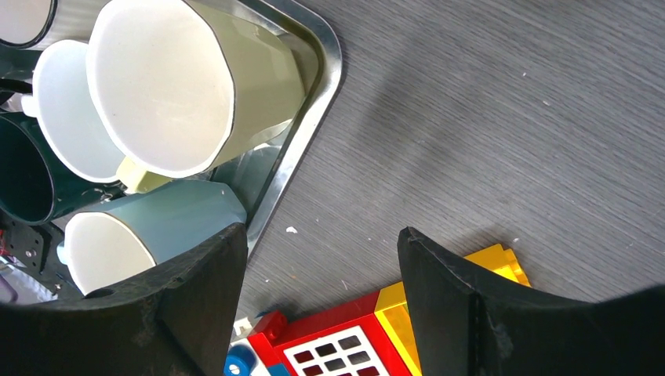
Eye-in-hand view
[request] camera to the spot at pixel <345, 88> distance pls
(A) 0.772 meters (B) 0.430 meters (C) 1.384 meters (D) 0.240 meters
[reply] D
[request] Tell me the distance from the camera to the spot at pixel <274, 319>.
(A) 0.595 meters (B) 0.297 meters
[reply] B
[request] For this image, is the camera closer to the spot at pixel <522, 178> or not, when compared with the spot at pixel <497, 280>?
(A) No (B) Yes
[reply] A
[request] Along the viewing direction, how far away is the spot at pixel <401, 209>?
(A) 0.253 meters (B) 0.154 meters
[reply] A
[request] Is the gap between the camera and the spot at pixel <381, 59> smaller than 0.3 meters?
(A) No (B) Yes
[reply] B
